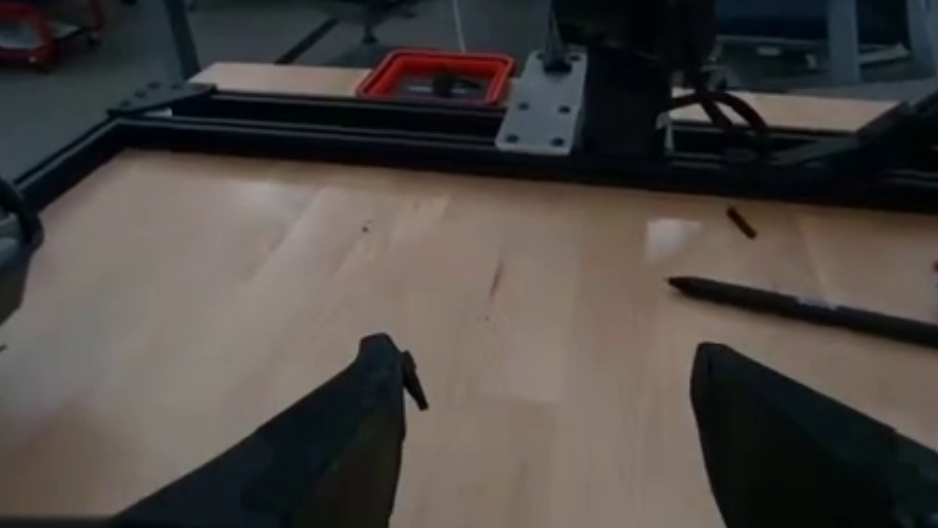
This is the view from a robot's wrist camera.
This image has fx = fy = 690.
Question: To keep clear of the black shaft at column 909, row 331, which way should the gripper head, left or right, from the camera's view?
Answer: left

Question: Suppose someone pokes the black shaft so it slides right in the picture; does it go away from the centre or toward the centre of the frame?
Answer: away from the centre

